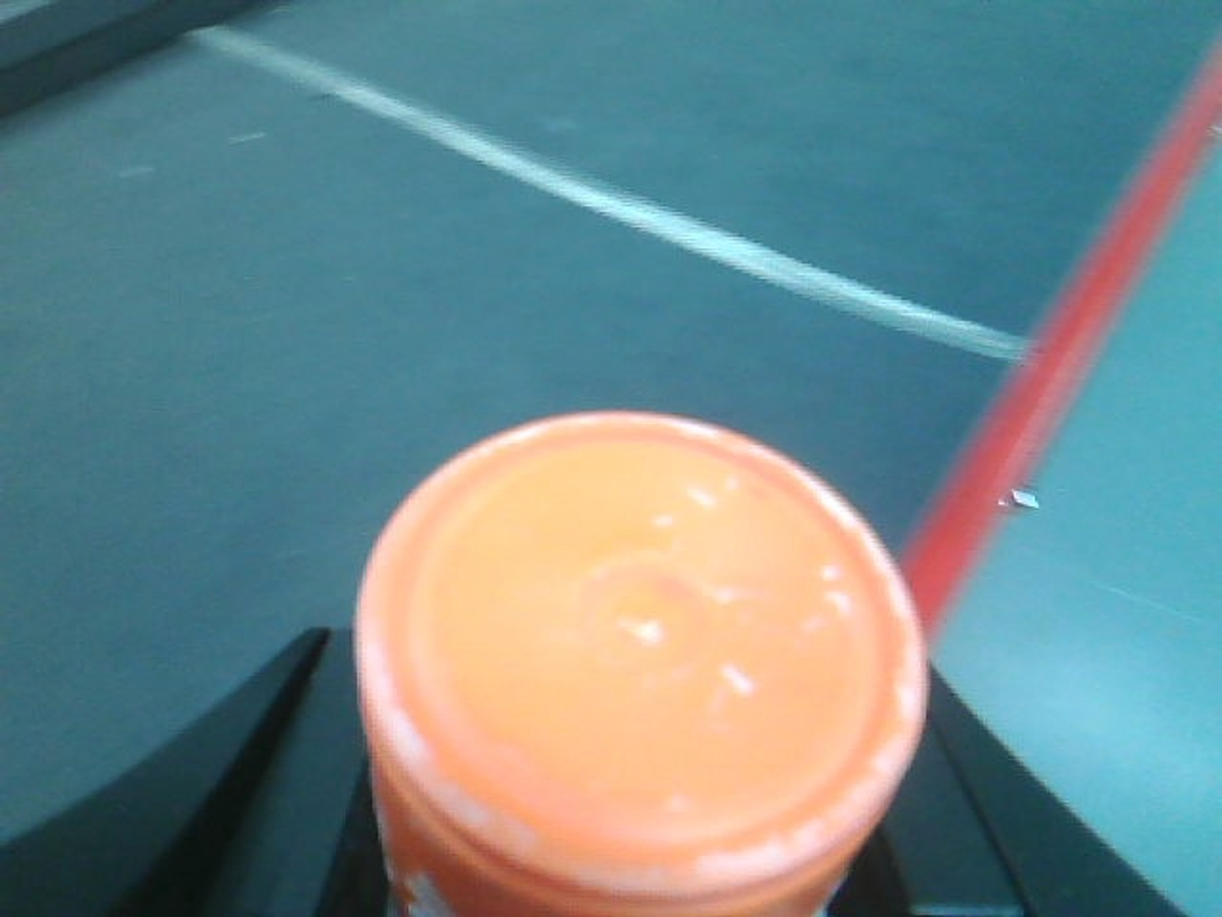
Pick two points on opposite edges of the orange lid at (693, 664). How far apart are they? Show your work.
Real size ≈ 5.0 cm
Edge pixels: (358, 664), (927, 664)
Size in pixels = 927 − 358 = 569 px
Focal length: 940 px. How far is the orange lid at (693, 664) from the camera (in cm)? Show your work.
Depth = focal length × real size / size in pixels = 940 × 5.0 / 569 = 8.3 cm
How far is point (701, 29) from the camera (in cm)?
96.7
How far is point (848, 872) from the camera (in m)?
0.084
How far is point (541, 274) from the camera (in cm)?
69.7
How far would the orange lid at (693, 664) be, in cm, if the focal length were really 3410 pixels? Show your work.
Depth = focal length × real size / size in pixels = 3410 × 5.0 / 569 = 30.0 cm
